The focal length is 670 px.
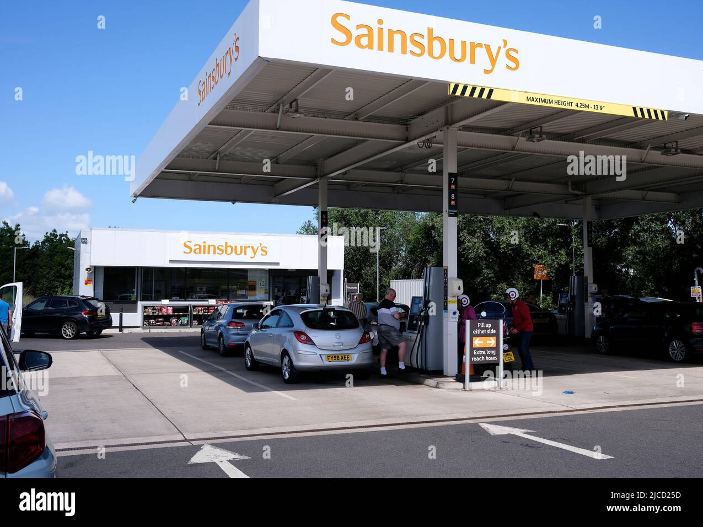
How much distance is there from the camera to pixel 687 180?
825 inches

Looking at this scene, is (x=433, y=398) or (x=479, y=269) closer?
(x=433, y=398)

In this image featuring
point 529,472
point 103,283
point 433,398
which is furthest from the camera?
point 103,283

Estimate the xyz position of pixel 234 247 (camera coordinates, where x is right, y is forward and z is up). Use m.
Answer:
(-5.80, 33.11, 0.78)

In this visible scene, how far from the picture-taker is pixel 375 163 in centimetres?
1928

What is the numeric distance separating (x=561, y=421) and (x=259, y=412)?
171 inches

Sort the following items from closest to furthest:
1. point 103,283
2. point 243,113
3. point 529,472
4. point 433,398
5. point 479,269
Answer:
1. point 529,472
2. point 433,398
3. point 243,113
4. point 103,283
5. point 479,269

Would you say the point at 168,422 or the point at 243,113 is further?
the point at 243,113

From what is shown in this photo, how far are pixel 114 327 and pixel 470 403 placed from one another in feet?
80.8

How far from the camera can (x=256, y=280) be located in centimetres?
3443

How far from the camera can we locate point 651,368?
617 inches

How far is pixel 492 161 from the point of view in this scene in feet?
60.9

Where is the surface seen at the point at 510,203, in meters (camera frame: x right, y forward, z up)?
(6.09, 25.67, 2.29)

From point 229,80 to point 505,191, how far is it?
44.1 ft

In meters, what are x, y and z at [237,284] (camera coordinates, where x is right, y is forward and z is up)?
(-5.76, 34.02, -1.05)

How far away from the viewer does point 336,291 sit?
35.4m

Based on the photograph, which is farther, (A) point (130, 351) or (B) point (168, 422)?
(A) point (130, 351)

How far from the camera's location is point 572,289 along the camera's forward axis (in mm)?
24642

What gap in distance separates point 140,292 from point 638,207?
22.5 metres

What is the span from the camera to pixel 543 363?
1701 cm

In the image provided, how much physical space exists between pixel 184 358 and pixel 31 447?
1522cm

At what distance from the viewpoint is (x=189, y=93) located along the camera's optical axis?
14.2 metres

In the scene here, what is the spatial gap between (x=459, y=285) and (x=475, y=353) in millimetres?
1404
